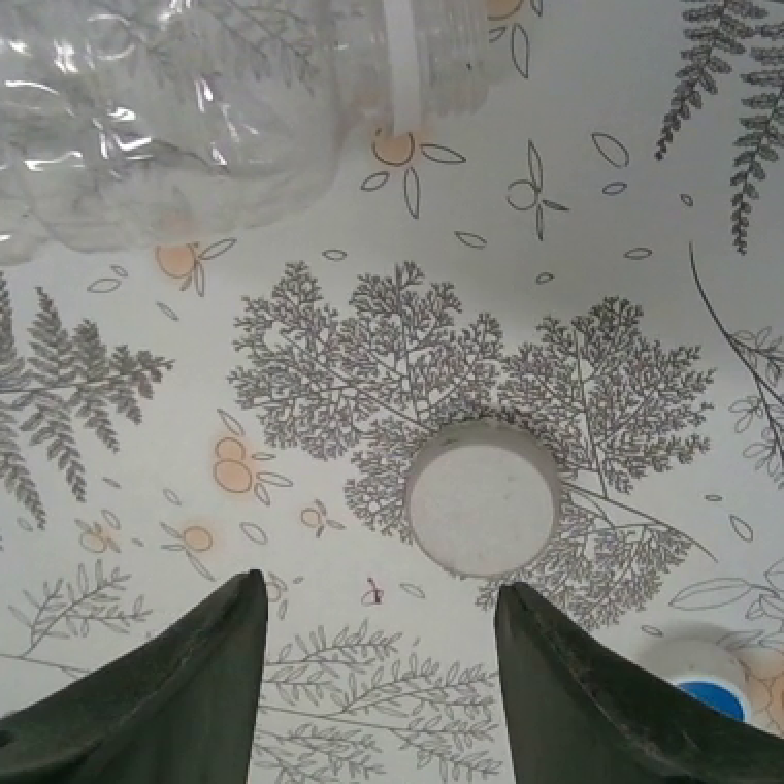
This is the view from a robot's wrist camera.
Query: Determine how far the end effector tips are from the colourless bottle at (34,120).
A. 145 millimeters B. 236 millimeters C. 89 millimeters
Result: A.
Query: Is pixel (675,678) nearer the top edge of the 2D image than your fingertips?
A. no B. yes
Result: A.
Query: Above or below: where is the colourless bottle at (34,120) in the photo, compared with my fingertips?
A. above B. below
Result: A.
